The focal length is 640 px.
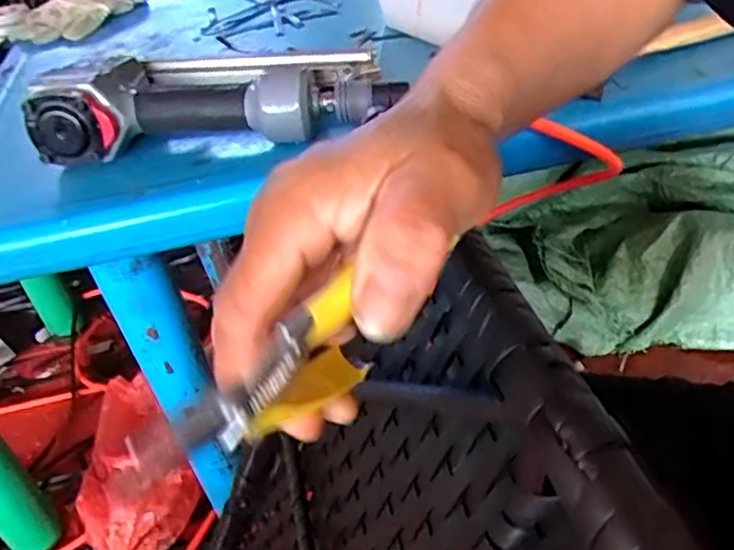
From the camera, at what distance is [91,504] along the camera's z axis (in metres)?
0.78

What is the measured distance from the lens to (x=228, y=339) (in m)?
0.18

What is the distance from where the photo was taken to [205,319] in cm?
114.2

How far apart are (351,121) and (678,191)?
0.69 meters

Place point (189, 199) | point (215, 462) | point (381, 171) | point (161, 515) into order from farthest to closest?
1. point (161, 515)
2. point (215, 462)
3. point (189, 199)
4. point (381, 171)

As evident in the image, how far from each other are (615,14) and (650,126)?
0.23m

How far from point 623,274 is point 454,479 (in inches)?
29.90

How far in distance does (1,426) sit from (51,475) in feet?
0.50

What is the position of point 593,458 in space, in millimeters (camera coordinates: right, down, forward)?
(55, 45, 156)

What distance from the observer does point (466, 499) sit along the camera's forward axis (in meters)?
0.23

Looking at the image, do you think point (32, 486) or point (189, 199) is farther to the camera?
point (32, 486)

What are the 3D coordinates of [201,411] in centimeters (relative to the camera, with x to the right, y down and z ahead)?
(-16.3, 13.5, 63.0)

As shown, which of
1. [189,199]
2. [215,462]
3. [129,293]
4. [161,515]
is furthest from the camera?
[161,515]

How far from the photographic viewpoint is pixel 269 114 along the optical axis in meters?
0.45

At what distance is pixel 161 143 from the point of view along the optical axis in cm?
48.8

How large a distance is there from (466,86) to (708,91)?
0.35 m

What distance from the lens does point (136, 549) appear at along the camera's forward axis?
74.6 centimetres

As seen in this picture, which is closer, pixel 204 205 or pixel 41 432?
pixel 204 205

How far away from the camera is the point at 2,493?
2.338ft

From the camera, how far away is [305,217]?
0.18 metres

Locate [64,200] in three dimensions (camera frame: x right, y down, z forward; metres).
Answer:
(-0.207, -0.051, 0.437)

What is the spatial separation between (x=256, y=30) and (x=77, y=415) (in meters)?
0.64

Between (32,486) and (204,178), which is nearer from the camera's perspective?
(204,178)
